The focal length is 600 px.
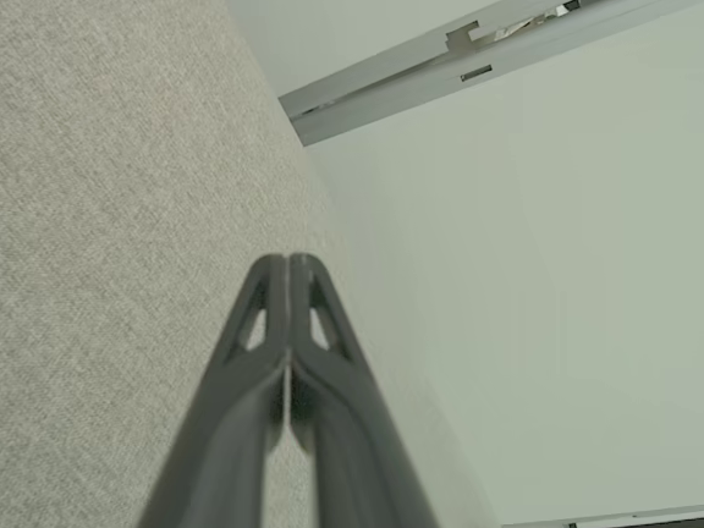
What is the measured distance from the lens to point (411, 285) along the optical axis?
0.884 meters

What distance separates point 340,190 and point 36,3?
60.6 cm

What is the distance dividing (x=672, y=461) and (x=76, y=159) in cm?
114.0

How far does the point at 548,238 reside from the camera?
2.677 feet

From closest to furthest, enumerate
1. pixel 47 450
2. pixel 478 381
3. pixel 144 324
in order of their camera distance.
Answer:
pixel 47 450, pixel 144 324, pixel 478 381

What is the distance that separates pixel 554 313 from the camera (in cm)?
89.4

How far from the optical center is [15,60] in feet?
0.590

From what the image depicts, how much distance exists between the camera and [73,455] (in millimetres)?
168

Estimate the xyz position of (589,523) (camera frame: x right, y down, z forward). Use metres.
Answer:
(0.450, 0.495, 1.214)

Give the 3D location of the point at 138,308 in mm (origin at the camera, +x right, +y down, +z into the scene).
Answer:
(-76, 16, 206)

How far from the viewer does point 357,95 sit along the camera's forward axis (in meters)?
0.712

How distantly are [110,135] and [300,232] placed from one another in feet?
0.508

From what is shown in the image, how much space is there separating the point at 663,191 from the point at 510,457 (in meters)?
0.559

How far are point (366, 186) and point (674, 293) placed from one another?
0.439 metres

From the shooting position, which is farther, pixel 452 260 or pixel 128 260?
pixel 452 260

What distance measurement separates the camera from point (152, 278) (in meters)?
0.216

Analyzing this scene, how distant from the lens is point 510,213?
31.33 inches

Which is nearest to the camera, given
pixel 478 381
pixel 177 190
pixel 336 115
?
pixel 177 190

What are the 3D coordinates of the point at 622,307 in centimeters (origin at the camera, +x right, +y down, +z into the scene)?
(37.1, 5.8, 87.8)

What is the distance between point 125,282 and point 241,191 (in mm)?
109

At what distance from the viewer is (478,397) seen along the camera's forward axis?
101.8 cm

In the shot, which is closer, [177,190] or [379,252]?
[177,190]

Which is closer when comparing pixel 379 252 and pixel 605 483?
pixel 379 252
